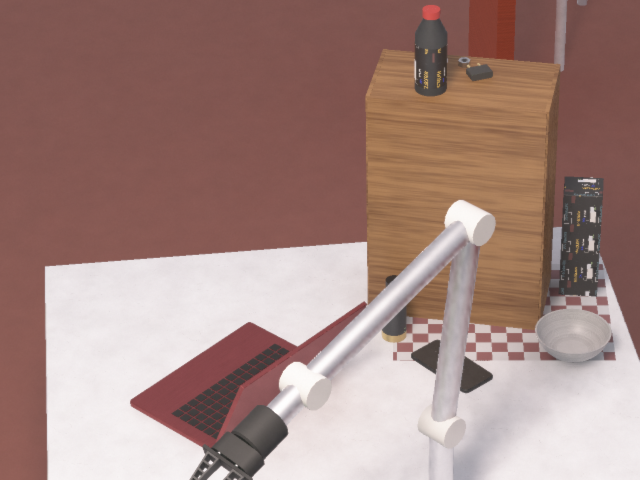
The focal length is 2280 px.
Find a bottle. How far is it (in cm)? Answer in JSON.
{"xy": [431, 54], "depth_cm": 387.4}
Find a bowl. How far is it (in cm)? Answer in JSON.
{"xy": [573, 334], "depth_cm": 409.8}
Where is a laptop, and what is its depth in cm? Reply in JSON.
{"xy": [219, 378], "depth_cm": 400.5}
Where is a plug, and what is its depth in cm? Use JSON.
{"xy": [479, 72], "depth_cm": 395.8}
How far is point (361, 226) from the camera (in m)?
5.532
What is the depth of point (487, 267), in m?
4.069
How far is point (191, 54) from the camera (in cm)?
624.7
